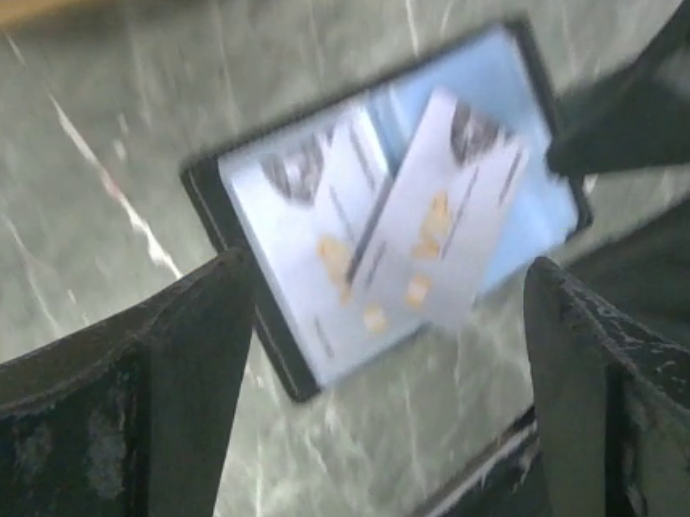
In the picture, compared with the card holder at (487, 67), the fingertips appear lower.
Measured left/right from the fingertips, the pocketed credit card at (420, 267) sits 0.7 centimeters right.
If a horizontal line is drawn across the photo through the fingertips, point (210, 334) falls below it.
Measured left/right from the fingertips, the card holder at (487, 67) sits 3.4 centimeters right.
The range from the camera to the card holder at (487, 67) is 28.7 centimeters.
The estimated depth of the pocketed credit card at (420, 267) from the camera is 27.6 centimeters.
